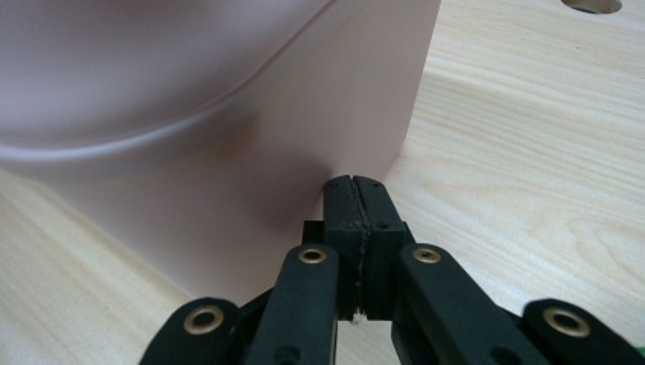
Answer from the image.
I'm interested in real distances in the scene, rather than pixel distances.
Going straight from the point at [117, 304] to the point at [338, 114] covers 13.8cm.
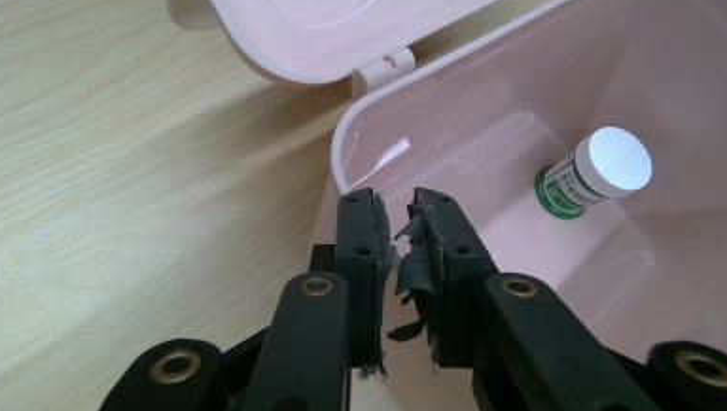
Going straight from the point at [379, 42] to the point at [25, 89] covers 21.4cm.
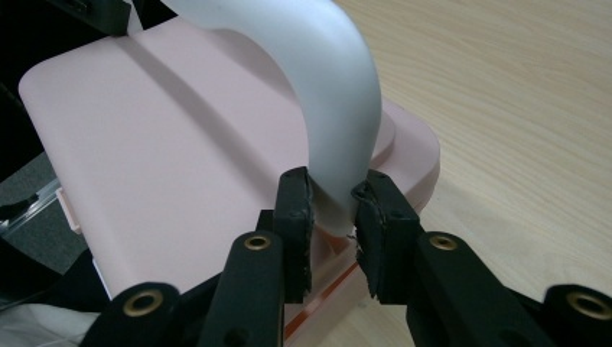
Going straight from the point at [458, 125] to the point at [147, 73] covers 28.3cm.
